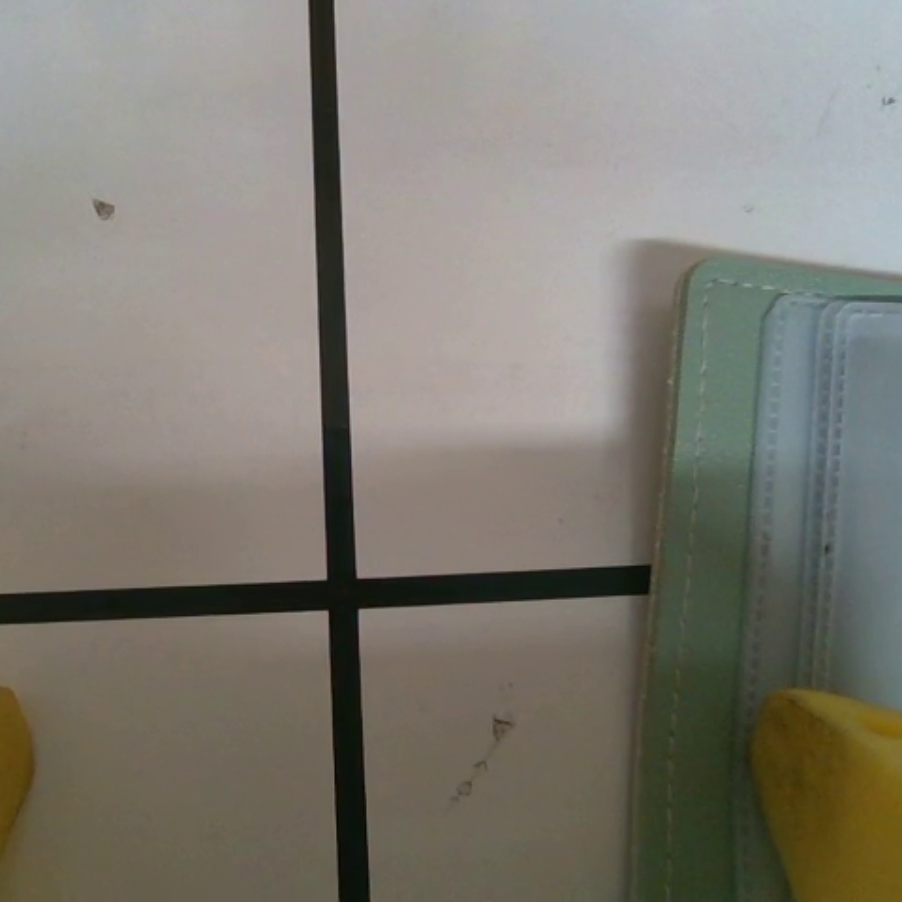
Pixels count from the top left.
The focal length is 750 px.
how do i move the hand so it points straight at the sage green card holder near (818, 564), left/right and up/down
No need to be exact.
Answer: 59 millimetres right, then 14 millimetres up
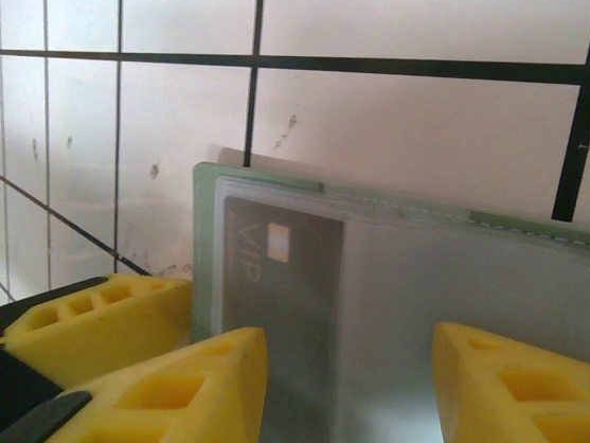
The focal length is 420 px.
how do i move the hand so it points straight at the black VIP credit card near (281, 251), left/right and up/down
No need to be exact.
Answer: 19 millimetres left, then 0 millimetres up
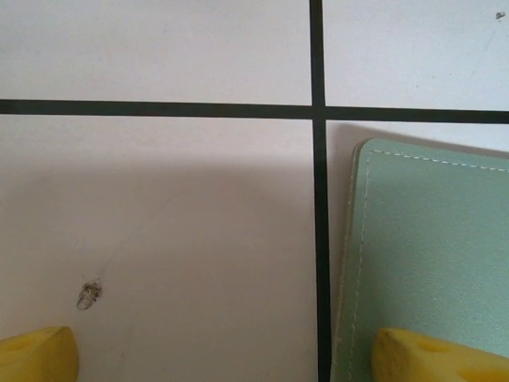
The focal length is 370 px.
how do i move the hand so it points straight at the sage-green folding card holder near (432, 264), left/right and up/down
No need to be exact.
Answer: 58 millimetres right, then 13 millimetres up
